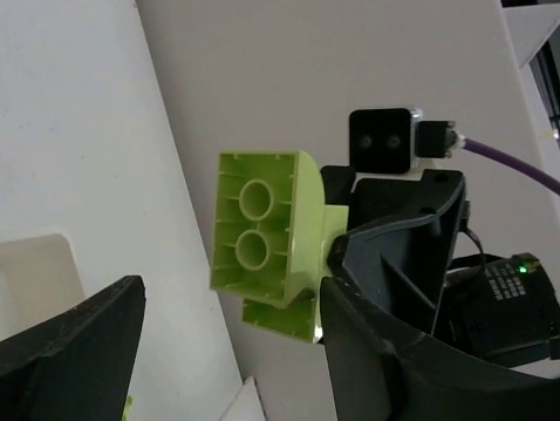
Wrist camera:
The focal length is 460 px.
1. please estimate depth for the point at column 257, row 380
Give it in centimetres.
78.9 cm
2. in the picture how much farther away the point at column 190, row 73 is than the point at column 448, row 135
Give it in centimetres.
50.5 cm
3. distance from camera to the point at column 496, row 372 in centimetres?
7.2 cm
4. Check the photo: how much farther is the point at column 190, row 122 than the point at column 124, row 393 in centimetres?
66.8 cm
5. i need the depth for the point at column 22, row 138
Give it in centimetres.
39.9 cm
6. How far are the point at column 190, row 73 and the point at column 257, row 380 from each other in centimetres?
54.7 cm
7. Can you measure the point at column 496, row 372 to the point at column 448, row 135 in centimetres?
23.8 cm
